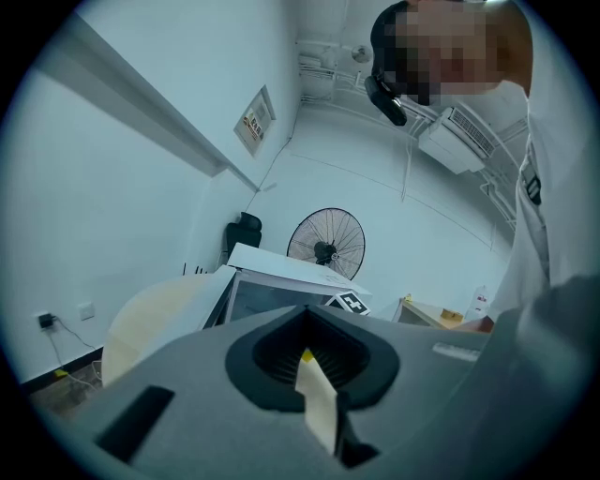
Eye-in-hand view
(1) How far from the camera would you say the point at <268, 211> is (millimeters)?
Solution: 1734 millimeters
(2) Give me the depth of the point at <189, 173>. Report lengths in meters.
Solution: 0.790 meters
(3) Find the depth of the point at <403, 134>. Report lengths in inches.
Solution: 61.5 inches
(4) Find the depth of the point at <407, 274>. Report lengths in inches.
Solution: 63.9 inches
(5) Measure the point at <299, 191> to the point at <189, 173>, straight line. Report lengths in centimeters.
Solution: 120.1 centimeters
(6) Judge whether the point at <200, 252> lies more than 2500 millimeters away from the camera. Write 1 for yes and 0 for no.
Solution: 0
